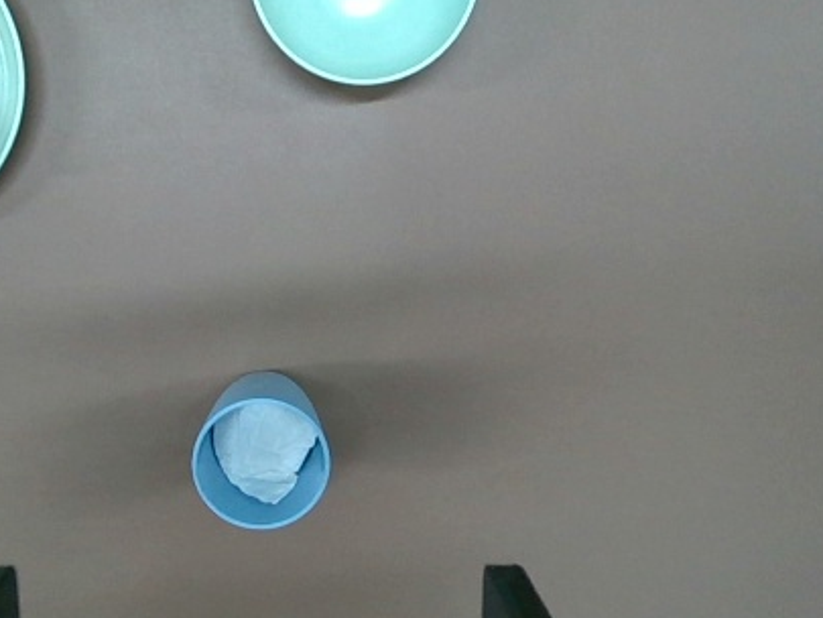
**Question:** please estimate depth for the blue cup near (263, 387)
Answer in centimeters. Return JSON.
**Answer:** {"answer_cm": 50.4}

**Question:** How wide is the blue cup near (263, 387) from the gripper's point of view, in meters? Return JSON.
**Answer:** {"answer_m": 0.084}

